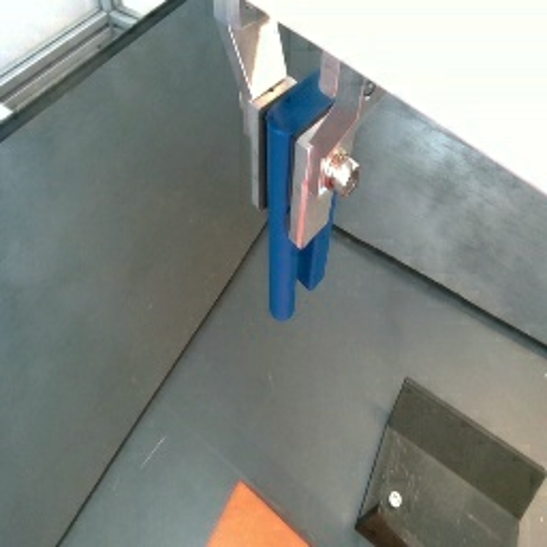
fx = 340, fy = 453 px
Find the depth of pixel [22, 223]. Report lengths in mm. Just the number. 270
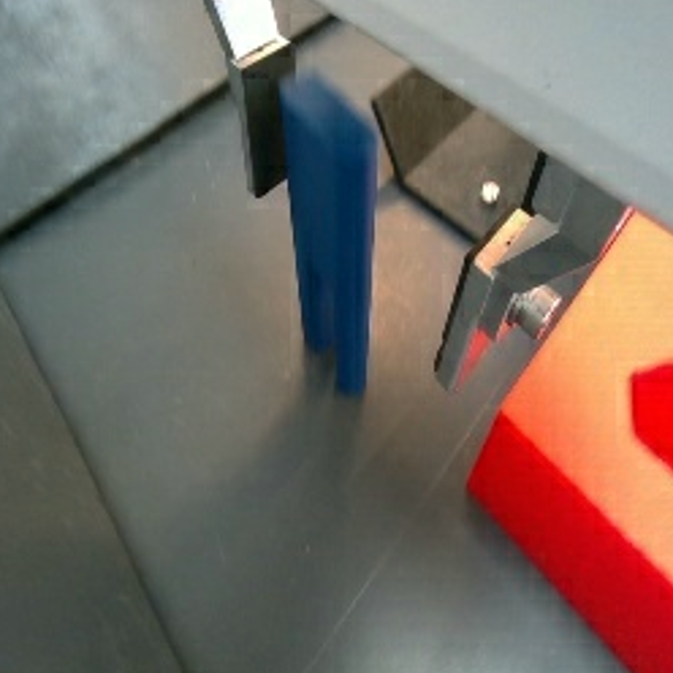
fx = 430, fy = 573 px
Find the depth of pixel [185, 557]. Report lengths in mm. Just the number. 168
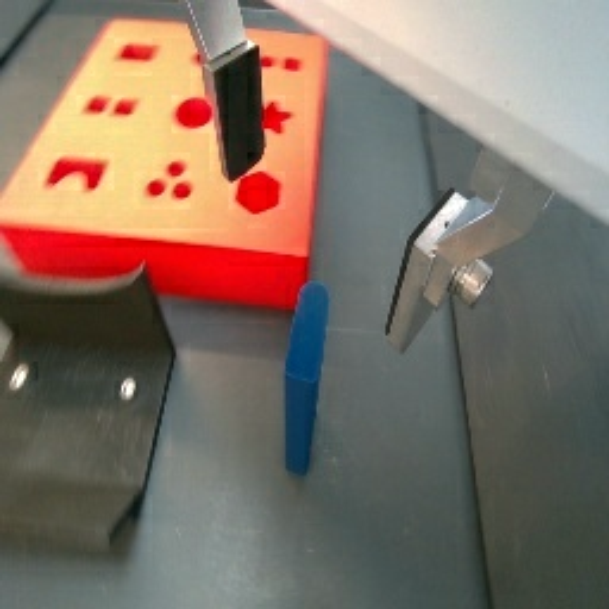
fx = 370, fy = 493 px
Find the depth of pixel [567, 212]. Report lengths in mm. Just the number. 243
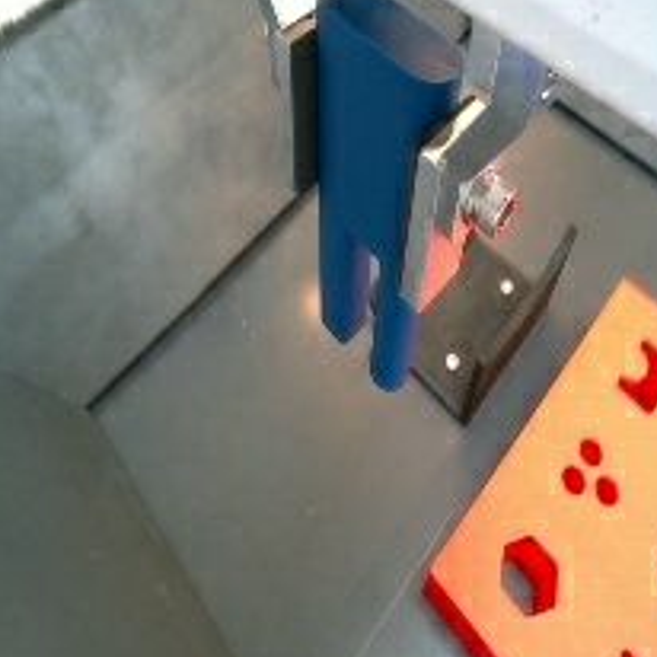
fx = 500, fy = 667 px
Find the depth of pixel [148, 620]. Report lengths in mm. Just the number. 312
